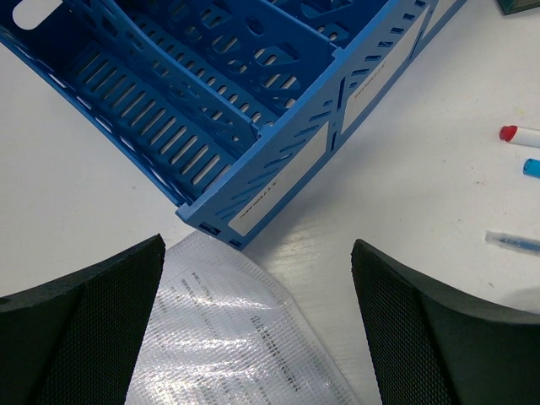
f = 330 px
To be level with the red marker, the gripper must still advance 123 millimetres.
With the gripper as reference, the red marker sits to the right.
